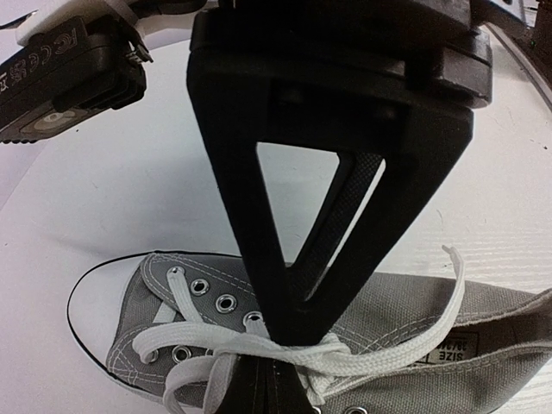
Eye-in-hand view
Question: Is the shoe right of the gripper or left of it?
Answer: left

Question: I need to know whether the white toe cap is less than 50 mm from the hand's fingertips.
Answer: no

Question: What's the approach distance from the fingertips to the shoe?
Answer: 6 mm

